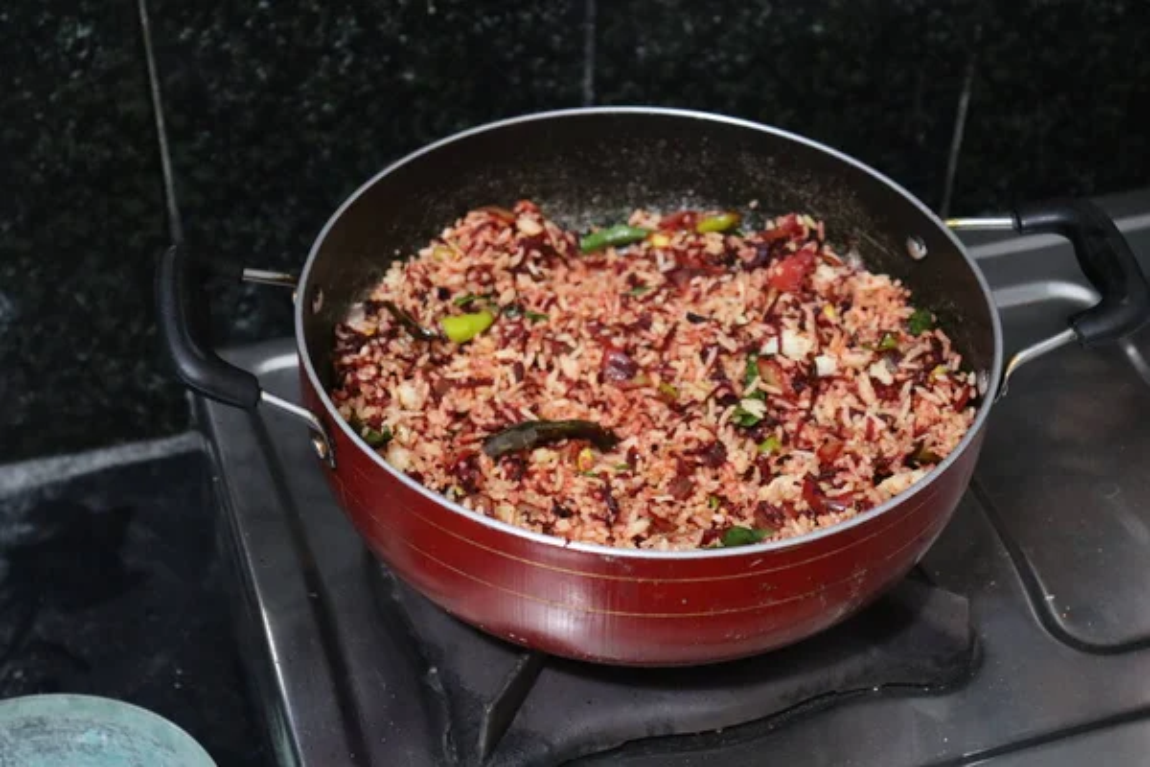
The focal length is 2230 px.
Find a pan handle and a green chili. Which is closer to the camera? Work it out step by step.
Pan handle: pixel (198, 346), depth ≈ 75.7 cm
Green chili: pixel (612, 238), depth ≈ 89.9 cm
Depths: 75.7 < 89.9
Closer to the camera: pan handle
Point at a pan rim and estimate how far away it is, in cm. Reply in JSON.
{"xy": [606, 549], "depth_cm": 70.9}
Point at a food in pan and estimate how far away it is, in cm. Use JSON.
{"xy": [648, 374], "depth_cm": 83.5}
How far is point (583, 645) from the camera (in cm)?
75.0
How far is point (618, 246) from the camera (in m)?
0.902
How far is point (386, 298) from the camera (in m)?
0.867
